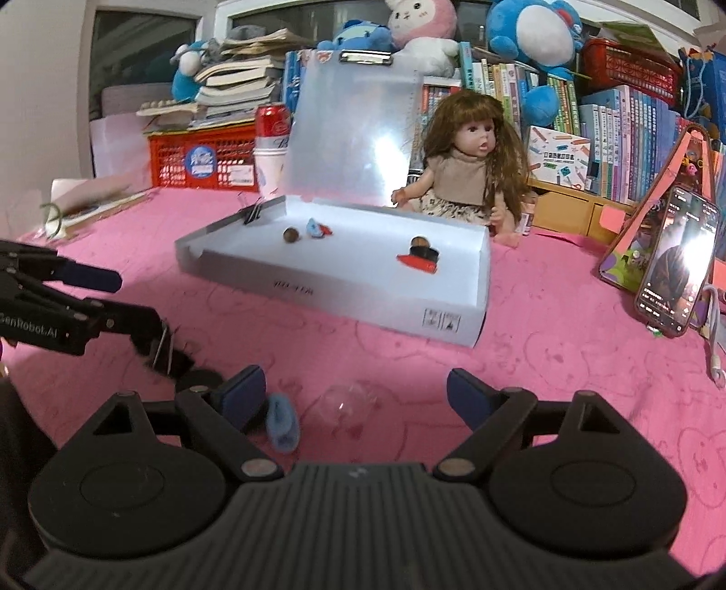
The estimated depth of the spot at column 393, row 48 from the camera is 0.598 m.
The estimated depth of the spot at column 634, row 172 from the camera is 0.460 m.
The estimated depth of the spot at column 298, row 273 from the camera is 0.269 m.
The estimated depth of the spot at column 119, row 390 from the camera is 0.181 m.
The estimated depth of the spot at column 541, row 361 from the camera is 0.236 m.
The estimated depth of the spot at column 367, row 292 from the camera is 0.255 m.
